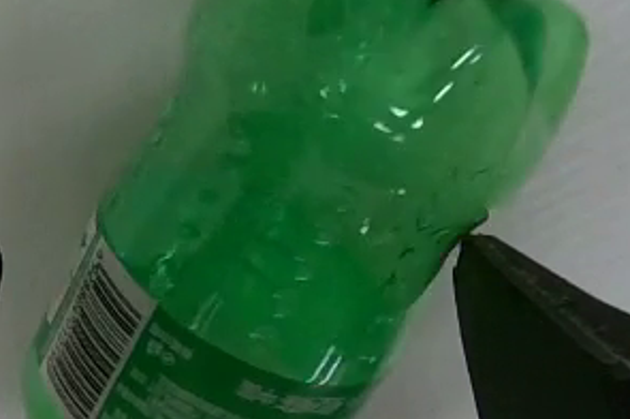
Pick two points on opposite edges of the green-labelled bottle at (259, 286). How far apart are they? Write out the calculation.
Physical span ≈ 5.3 cm
Edges: (107, 195), (388, 363)
Span in the image = √((388 - 107)² + (363 - 195)²) = 327 px
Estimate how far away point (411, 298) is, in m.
0.136
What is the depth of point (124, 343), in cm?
12.6
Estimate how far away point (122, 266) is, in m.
0.127
